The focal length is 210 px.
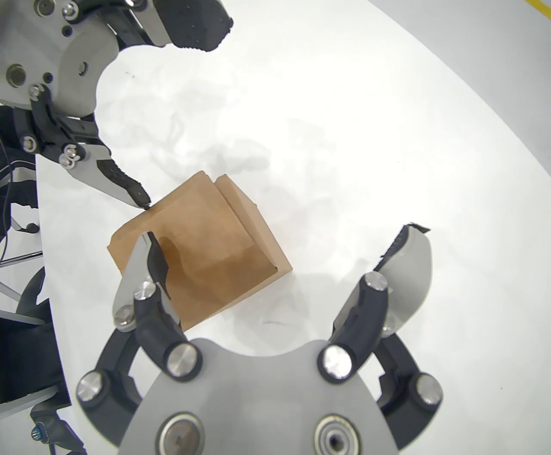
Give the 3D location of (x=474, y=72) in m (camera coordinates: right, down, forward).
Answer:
(0.230, -0.160, 0.198)

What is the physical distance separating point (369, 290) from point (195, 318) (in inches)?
4.22

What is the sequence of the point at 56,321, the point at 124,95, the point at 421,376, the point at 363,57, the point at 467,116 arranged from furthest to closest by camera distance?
1. the point at 124,95
2. the point at 56,321
3. the point at 363,57
4. the point at 467,116
5. the point at 421,376

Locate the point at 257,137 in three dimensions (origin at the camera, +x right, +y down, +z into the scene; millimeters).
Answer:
(-9, -100, 252)

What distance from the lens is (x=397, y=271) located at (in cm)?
7.7

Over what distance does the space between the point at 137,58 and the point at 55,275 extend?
1.227 ft

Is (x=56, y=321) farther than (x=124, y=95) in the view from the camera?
No

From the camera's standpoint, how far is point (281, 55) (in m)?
0.268

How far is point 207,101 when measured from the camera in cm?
28.3

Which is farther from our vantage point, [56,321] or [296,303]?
[56,321]

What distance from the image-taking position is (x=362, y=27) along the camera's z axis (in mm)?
245

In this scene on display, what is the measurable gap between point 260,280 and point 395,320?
85 millimetres

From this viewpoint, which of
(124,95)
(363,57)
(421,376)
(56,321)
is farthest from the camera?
(124,95)

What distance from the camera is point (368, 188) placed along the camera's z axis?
20.6 centimetres

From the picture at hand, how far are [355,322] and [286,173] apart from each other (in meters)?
0.187

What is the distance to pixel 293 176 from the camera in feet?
0.752

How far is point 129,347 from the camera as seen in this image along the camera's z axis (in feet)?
0.242

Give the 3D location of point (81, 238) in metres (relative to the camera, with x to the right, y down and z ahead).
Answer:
(-0.265, 0.026, 0.295)

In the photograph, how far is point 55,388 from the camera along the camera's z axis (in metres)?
0.524

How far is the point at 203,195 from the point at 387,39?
297 mm

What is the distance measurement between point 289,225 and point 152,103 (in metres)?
0.284

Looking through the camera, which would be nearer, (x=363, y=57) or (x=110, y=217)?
(x=363, y=57)

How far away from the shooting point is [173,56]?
12.63 inches
